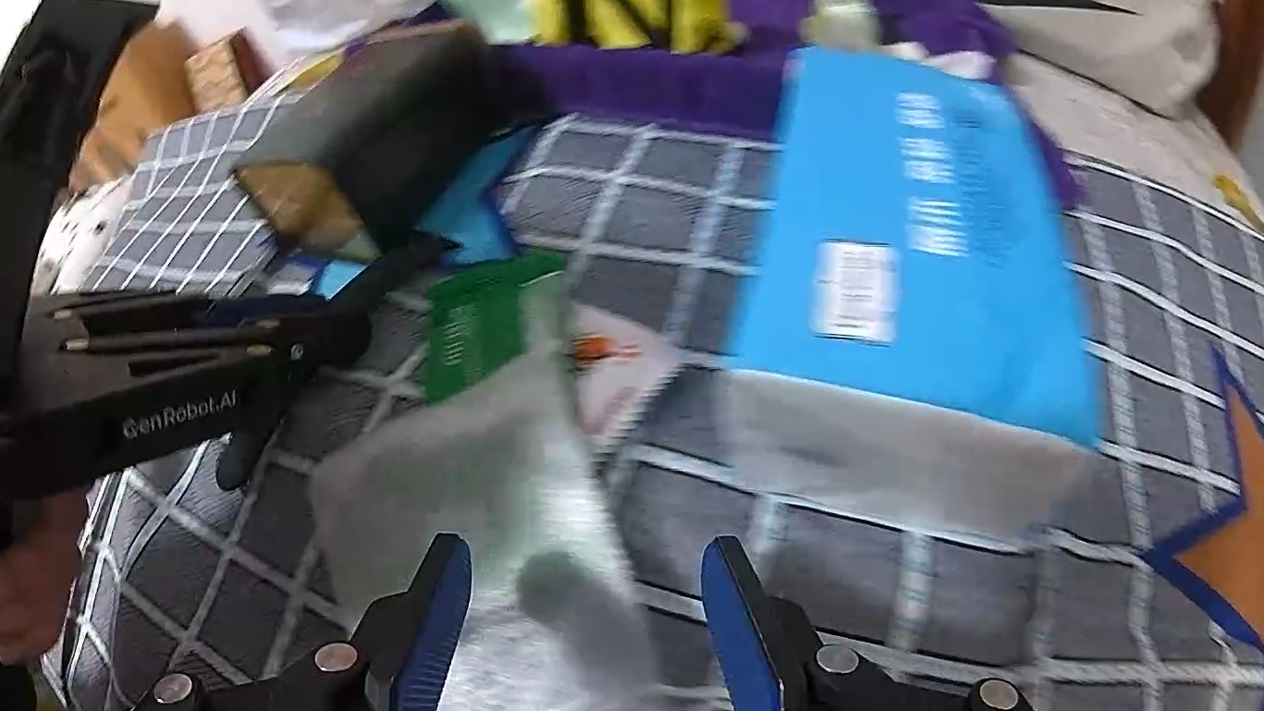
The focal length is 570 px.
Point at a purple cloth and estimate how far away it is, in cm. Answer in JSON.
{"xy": [705, 93], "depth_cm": 22.0}
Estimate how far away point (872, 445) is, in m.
0.110
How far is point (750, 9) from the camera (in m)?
0.305
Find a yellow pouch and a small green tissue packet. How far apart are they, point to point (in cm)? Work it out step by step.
Yellow pouch: pixel (628, 2), depth ~ 25.4 cm
Small green tissue packet: pixel (494, 314), depth ~ 19.6 cm
Gap across the image ~ 19.5 cm
Depth gap = 25.4 - 19.6 = 5.8 cm
Total distance = sqrt(gap across the image**2 + depth gap**2) = sqrt(19.5**2 + 5.8**2) = 20.3 cm
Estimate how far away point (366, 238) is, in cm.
22.1
